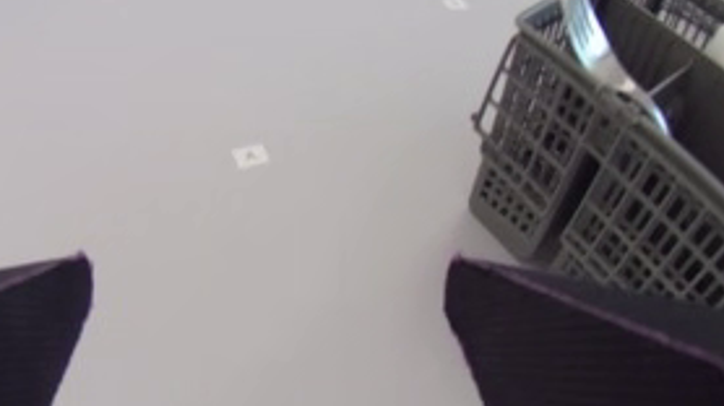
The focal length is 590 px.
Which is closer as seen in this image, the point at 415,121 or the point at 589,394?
the point at 589,394

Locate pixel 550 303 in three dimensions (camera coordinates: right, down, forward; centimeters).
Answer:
(2.7, 1.4, 8.0)

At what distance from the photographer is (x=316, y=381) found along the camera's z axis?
24.7 centimetres

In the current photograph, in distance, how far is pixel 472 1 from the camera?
46.2cm

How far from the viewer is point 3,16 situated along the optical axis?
383 millimetres

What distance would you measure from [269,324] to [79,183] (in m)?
0.13

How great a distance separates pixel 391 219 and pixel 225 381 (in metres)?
0.12

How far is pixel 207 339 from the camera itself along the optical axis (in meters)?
0.25

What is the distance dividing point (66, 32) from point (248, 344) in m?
0.28

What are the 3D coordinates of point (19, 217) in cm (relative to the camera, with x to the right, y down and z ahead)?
(-17.9, 1.1, 27.4)

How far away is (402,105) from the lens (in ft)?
1.20

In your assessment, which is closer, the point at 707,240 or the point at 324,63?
the point at 707,240

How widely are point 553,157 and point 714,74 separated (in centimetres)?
10.6

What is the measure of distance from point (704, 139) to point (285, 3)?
1.011 ft

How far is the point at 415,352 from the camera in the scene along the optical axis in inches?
10.30

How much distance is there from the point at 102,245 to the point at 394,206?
0.498 feet

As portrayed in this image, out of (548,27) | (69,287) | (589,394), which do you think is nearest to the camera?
(589,394)

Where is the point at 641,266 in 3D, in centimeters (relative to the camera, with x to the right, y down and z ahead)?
(12.1, 3.0, 23.5)

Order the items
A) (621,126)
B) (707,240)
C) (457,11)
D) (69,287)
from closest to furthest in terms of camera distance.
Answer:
1. (69,287)
2. (707,240)
3. (621,126)
4. (457,11)

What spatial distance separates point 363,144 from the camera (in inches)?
13.39

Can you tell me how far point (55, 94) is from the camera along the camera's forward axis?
33.5 centimetres

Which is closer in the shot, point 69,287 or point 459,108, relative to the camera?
point 69,287

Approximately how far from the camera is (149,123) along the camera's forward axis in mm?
330
